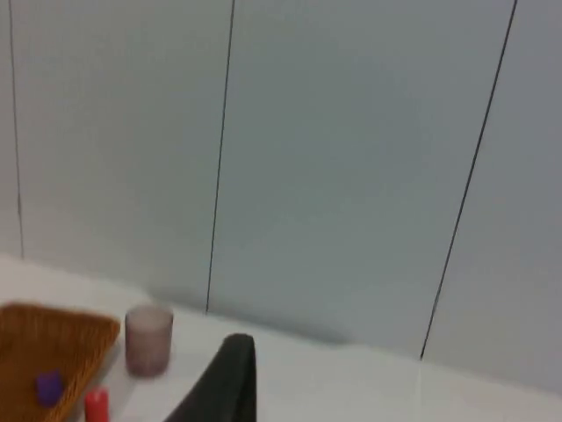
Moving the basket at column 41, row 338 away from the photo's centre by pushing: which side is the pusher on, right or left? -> Right
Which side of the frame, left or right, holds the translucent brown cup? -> Left
